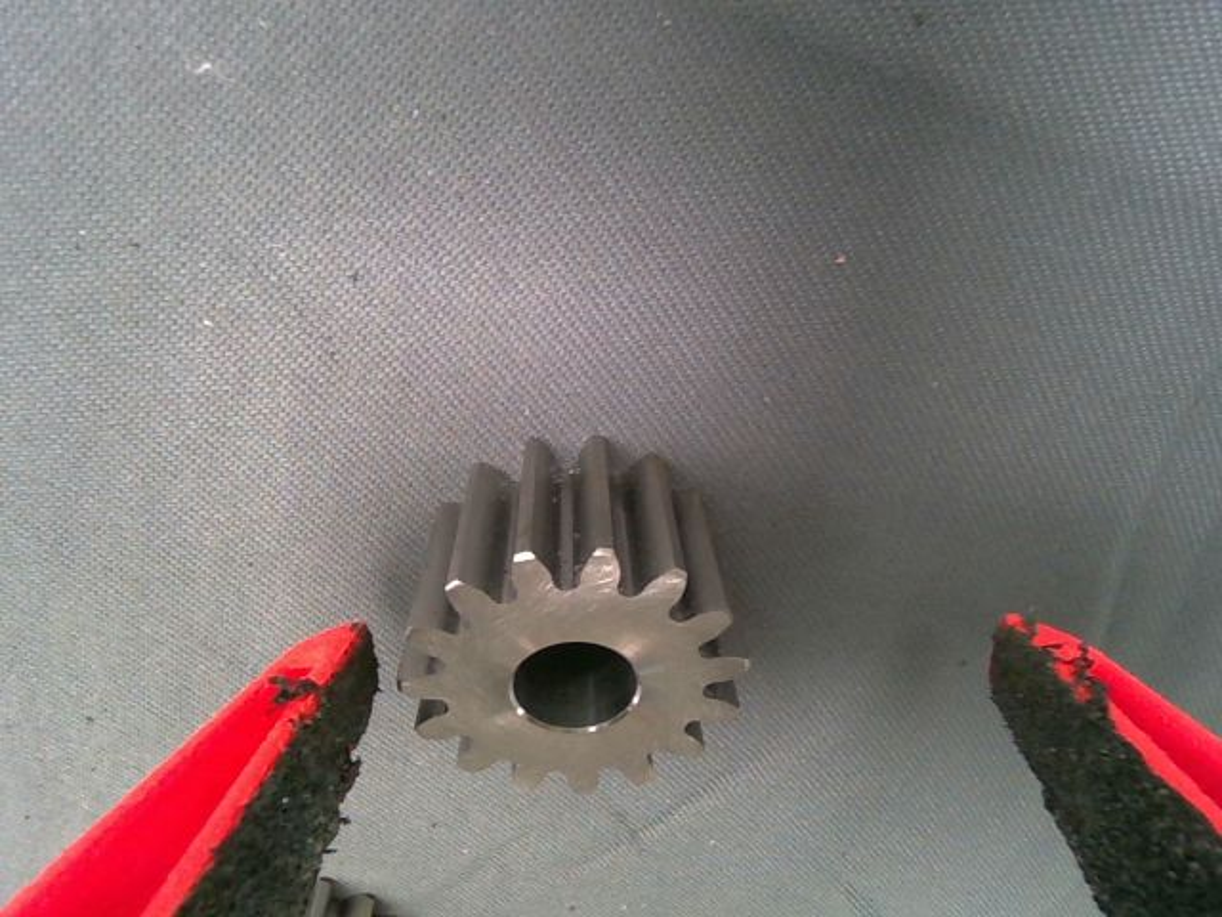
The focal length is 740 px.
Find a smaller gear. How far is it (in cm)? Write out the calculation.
Pixel: (564, 639)
Opposite edges: (423, 576), (714, 647)
Span in the image = √((714 − 423)² + (647 − 576)²) = 300 px
Physical span ≈ 3.6 cm
Distance from the camera = focal length × physical span ÷ span in the image = 740 × 3.6 ÷ 300 = 8.9 cm
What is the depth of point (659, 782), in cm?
13.6
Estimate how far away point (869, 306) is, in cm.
9.2
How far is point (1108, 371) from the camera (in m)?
0.098
